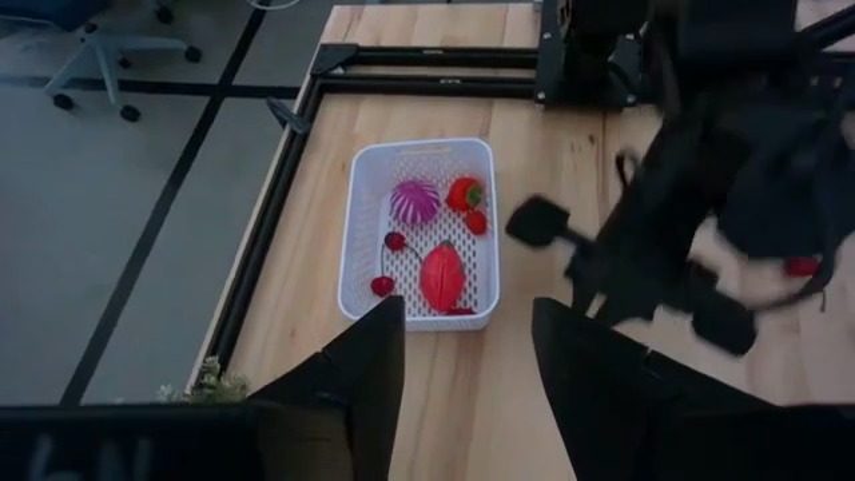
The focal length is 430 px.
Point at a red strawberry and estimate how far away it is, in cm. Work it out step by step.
Position in the image: (444, 275)
Opposite edges: (427, 254), (456, 301)
Size in the image = sqrt((456 - 427)**2 + (301 - 254)**2) = 55 px
Real size ~ 5.6 cm
Distance = focal length * real size / size in the image = 430 * 5.6 / 55 = 43.8 cm
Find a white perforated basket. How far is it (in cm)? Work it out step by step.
Position in the image: (357, 229)
Opposite edges: (419, 140), (419, 330)
Size in the image = 330 - 140 = 190 px
Real size ~ 20.3 cm
Distance = focal length * real size / size in the image = 430 * 20.3 / 190 = 45.9 cm
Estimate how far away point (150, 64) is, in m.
2.00
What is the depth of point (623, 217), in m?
0.31
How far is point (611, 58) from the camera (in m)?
0.52
